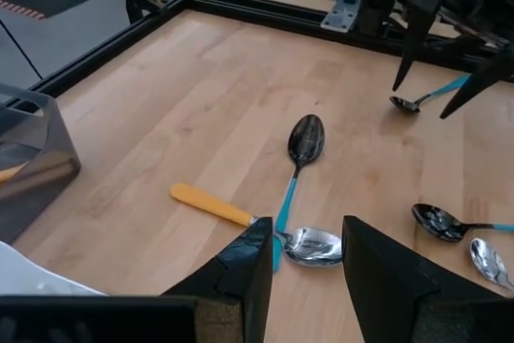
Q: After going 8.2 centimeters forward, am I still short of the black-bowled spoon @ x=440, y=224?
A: yes
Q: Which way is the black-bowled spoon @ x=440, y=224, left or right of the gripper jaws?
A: right
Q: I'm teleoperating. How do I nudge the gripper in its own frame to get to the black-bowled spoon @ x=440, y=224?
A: right 14.9 centimeters / down 8.9 centimeters / forward 17.3 centimeters
